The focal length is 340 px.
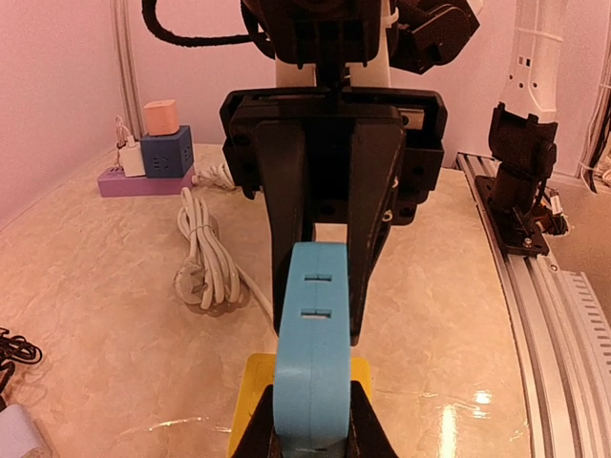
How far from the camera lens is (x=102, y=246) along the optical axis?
1.195ft

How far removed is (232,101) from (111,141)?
69.2 cm

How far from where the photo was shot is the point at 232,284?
0.946 feet

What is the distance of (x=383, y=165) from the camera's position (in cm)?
11.4

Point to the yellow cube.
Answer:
[246,396]

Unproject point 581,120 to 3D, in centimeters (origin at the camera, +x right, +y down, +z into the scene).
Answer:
(54.3, -21.5, 48.4)

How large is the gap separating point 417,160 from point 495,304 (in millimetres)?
225

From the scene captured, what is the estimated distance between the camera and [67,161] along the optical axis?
0.554 m

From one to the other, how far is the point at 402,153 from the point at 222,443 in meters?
0.207

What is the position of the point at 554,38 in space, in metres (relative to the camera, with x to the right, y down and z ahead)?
(0.284, -0.219, 0.268)

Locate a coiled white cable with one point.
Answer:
[205, 258]

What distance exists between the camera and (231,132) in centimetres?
13.6

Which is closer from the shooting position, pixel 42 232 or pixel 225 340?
pixel 225 340

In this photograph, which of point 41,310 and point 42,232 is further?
point 42,232

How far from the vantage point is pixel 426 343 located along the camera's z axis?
26.0 cm

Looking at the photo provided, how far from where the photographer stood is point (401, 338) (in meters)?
0.265

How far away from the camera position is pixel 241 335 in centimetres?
26.8

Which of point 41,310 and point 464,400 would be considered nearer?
point 464,400

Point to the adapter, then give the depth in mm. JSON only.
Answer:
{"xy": [313, 353], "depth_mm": 71}

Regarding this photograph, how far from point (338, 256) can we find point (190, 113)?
711 millimetres
